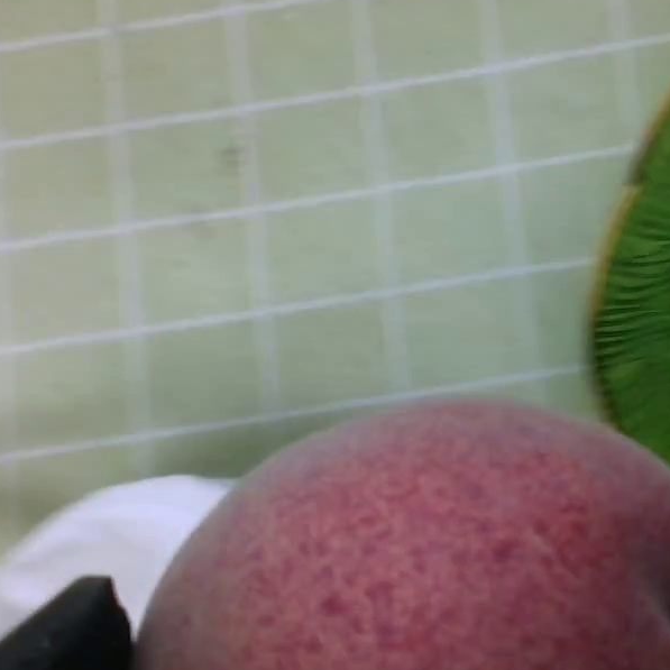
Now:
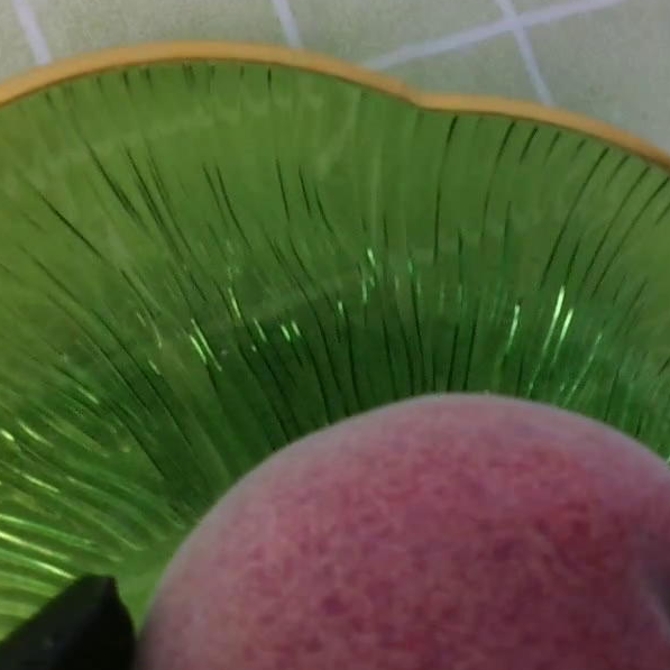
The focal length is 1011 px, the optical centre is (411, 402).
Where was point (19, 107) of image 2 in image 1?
out of view
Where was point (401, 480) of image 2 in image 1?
moved
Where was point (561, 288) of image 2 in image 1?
out of view
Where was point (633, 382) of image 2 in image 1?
out of view
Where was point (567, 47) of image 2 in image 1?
out of view
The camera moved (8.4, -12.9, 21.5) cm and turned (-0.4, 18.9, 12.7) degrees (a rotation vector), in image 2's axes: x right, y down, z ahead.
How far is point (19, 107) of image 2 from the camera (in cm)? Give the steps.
Match in image 1: out of view, so can't triangulate
Estimated depth ≈ 15.8 cm
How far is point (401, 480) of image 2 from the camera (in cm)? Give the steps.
Match in image 1: it moved, so can't triangulate
Estimated depth ≈ 9.5 cm
